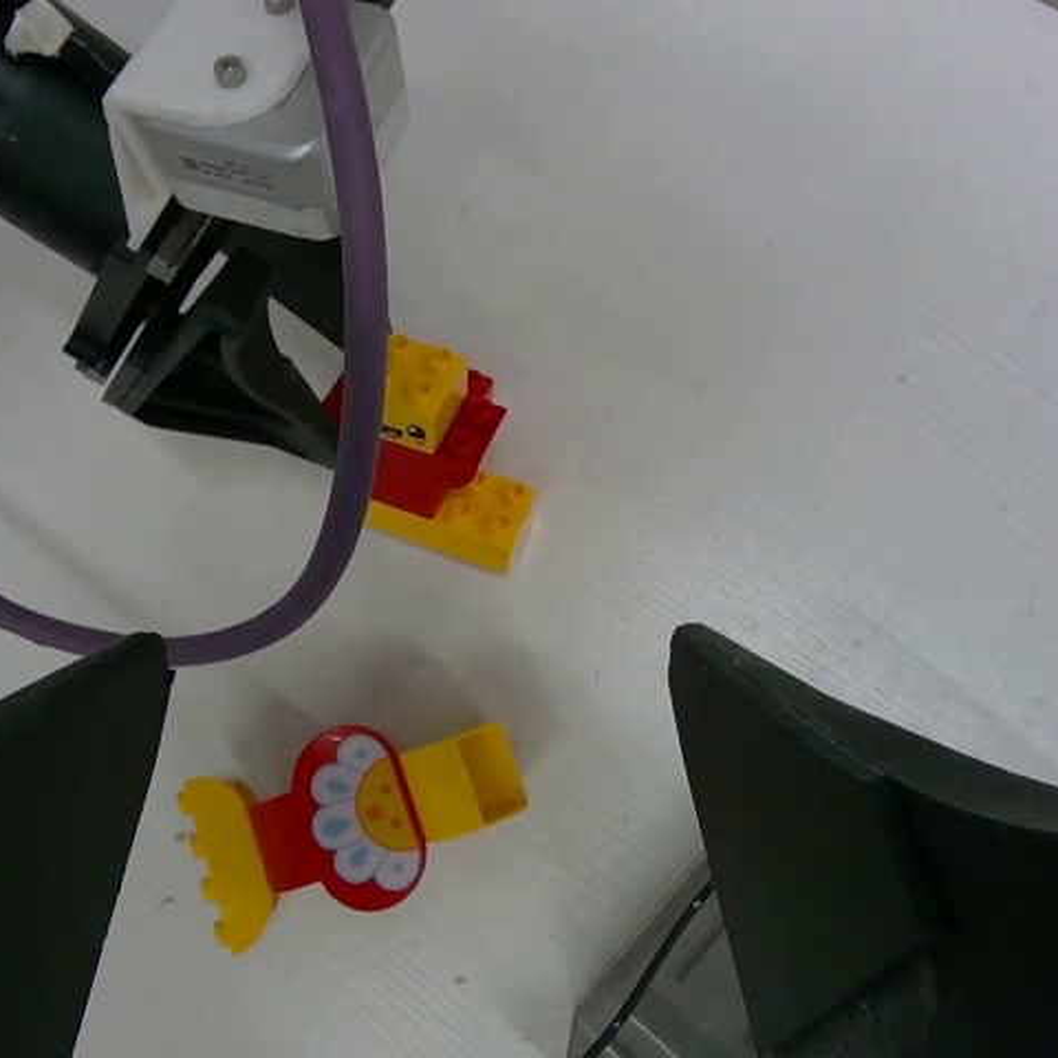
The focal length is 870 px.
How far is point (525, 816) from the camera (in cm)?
34.4
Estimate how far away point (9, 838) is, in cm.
9.7
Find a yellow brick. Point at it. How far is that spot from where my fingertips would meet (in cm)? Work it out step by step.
Where the fingertips would meet: pixel (416, 648), depth ≈ 14.9 cm
Yellow brick: pixel (426, 373), depth ≈ 29.5 cm
Ahead = object depth - fingertip depth = 29.5 - 14.9 = 14.6 cm
Right of the fingertips ≈ -0.2 cm
Down from the fingertips ≈ -7.4 cm
Total distance = sqrt(ahead^2 + right^2 + down^2) = sqrt(14.6^2 + (-0.2)^2 + (-7.4)^2) = 16.4 cm
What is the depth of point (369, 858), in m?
0.30
